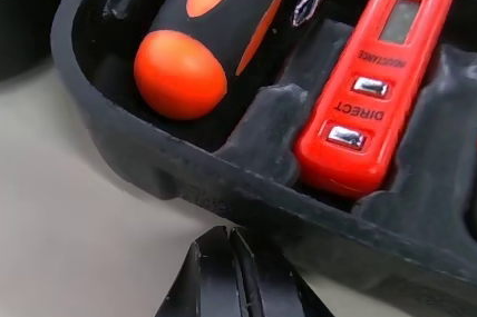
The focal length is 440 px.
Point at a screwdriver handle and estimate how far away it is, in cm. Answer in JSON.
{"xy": [211, 26], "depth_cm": 9.5}
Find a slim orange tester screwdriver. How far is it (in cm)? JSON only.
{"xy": [347, 145], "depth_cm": 8.8}
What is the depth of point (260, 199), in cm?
7.7
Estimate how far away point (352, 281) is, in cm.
9.1
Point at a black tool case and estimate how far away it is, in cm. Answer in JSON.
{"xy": [401, 245], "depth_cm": 7.3}
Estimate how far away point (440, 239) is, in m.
0.078
